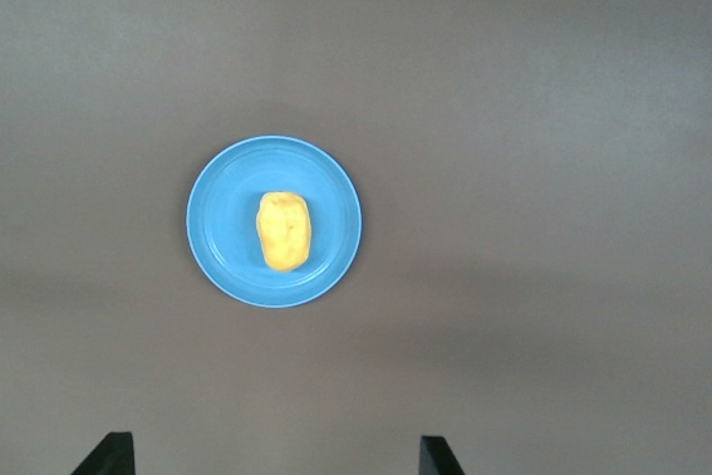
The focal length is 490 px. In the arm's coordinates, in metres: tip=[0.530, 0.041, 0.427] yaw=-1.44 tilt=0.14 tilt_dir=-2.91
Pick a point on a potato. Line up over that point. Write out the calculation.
Potato: at (284, 230)
Spot straight below the gripper: (294, 236)
Offset right in the image ≈ -0.011 m
Offset up in the image ≈ 0.007 m
Image right, in the arm's axes = (cos(yaw), sin(yaw)) = (cos(-1.44), sin(-1.44)) = (0.130, -0.991)
Image up, in the arm's axes = (-sin(yaw), cos(yaw)) = (0.991, 0.130)
Move = offset right * image right + offset up * image up = -0.011 * (0.130, -0.991) + 0.007 * (0.991, 0.130) = (0.006, 0.012) m
Goal = tip + move = (0.530, 0.041) + (0.006, 0.012) = (0.536, 0.053) m
Distance to move = sqrt(0.006^2 + 0.012^2) = 0.013 m
Lined up before moving (within 0.02 m)? 0.013 < 0.02, so yes
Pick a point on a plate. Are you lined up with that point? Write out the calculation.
Plate: at (216, 225)
Spot straight below the gripper: (294, 236)
Offset right in the image ≈ -0.092 m
Offset up in the image ≈ 0.006 m
Image right, in the arm's axes = (cos(yaw), sin(yaw)) = (cos(-1.44), sin(-1.44)) = (0.130, -0.991)
Image up, in the arm's axes = (-sin(yaw), cos(yaw)) = (0.991, 0.130)
Move = offset right * image right + offset up * image up = -0.092 * (0.130, -0.991) + 0.006 * (0.991, 0.130) = (-0.006, 0.092) m
Goal = tip + move = (0.530, 0.041) + (-0.006, 0.092) = (0.524, 0.133) m
Distance to move = sqrt((-0.006)^2 + 0.092^2) = 0.092 m
Lined up (within 0.02 m)? 0.092 >= 0.02, so no
